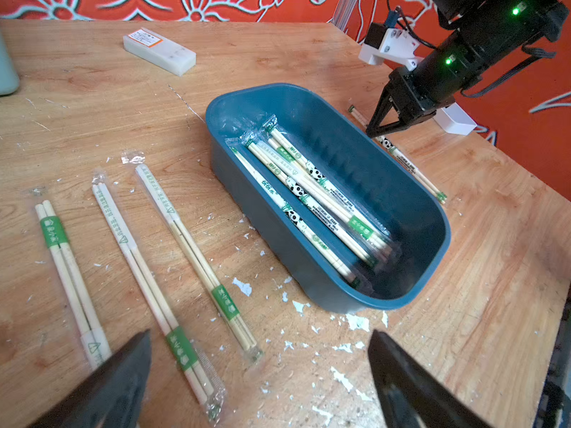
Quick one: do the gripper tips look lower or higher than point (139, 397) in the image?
In the image, the gripper tips appear higher than point (139, 397).

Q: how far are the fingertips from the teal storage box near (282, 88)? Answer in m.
0.281 m from the fingertips.

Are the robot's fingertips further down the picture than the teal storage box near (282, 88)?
Yes.

